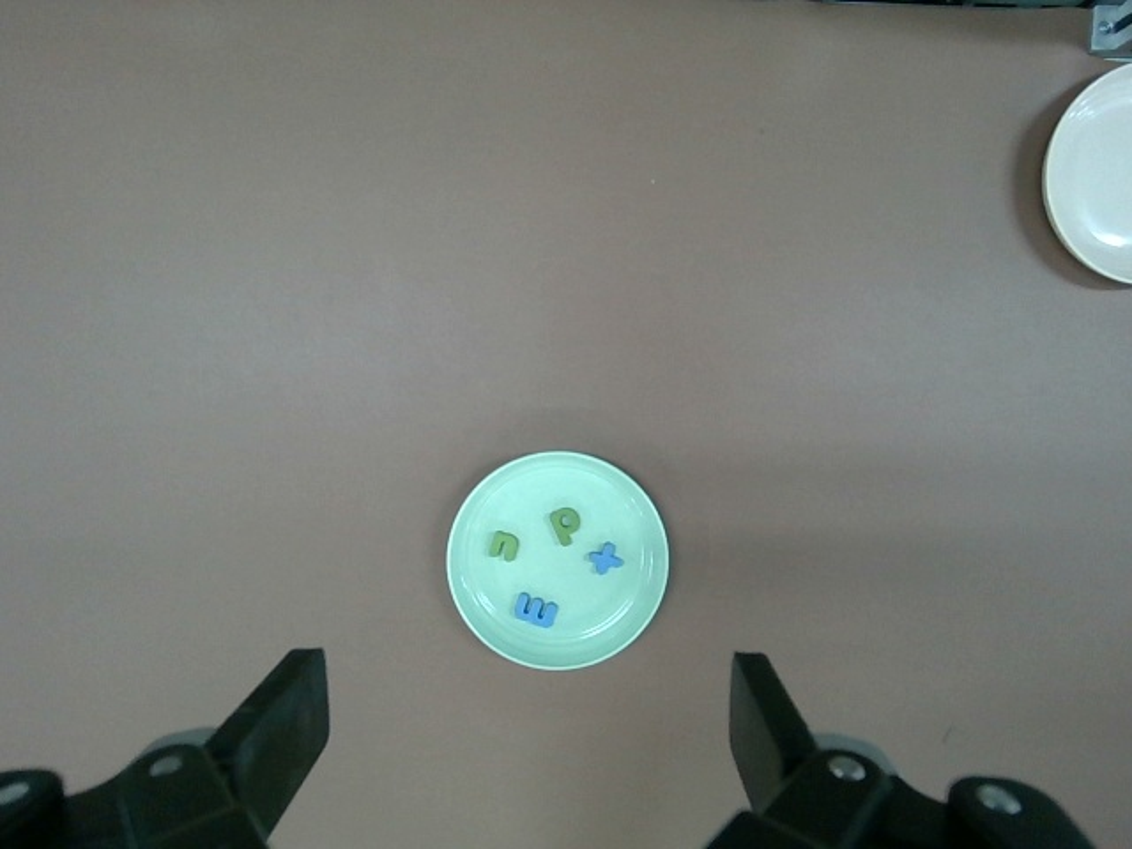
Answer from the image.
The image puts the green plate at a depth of 63.7cm.
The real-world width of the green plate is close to 19.8cm.
